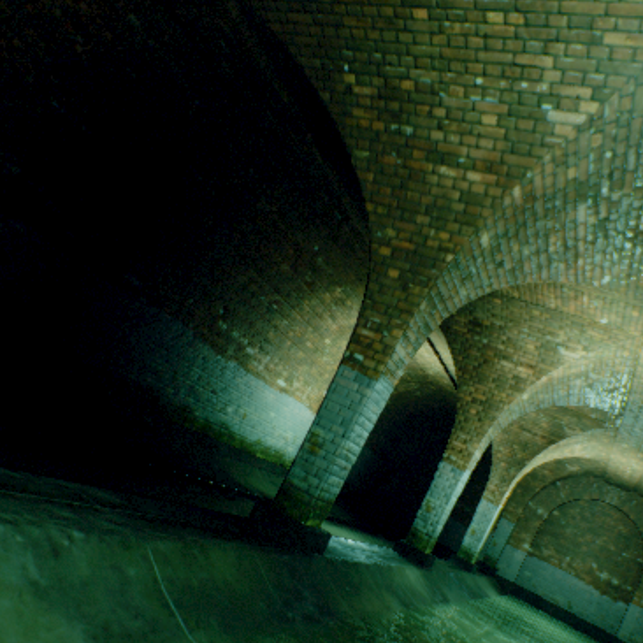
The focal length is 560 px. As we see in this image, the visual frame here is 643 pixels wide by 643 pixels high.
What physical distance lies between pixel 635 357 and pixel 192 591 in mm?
7636

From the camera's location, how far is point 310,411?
576 inches

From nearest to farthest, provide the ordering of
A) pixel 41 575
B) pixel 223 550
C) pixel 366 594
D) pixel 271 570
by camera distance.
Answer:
pixel 41 575
pixel 223 550
pixel 271 570
pixel 366 594

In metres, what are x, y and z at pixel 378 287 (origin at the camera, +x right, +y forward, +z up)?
(0.59, 5.82, 0.31)

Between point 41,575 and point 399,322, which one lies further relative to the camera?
point 399,322

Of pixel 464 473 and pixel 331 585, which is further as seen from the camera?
pixel 464 473

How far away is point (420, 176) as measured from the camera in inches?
219

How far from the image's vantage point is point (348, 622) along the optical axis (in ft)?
15.0

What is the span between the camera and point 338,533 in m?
12.4

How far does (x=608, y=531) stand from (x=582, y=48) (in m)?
16.8

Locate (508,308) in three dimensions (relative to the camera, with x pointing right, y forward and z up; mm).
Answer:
(2959, 8887, 154)

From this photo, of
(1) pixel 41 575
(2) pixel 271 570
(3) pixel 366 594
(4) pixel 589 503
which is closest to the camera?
(1) pixel 41 575

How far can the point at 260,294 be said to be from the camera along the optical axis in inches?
442

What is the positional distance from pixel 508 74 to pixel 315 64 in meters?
1.92

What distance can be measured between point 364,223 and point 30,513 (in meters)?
7.01

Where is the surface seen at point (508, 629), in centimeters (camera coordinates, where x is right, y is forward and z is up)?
(375, 1029, -616)

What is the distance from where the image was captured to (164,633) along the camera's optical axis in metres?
2.66

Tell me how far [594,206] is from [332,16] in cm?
290

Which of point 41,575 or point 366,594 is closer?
point 41,575

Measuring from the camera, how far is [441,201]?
5.47 metres

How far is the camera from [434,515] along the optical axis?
9.47 meters

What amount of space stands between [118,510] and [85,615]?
1163 mm

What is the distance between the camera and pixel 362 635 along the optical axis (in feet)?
14.7
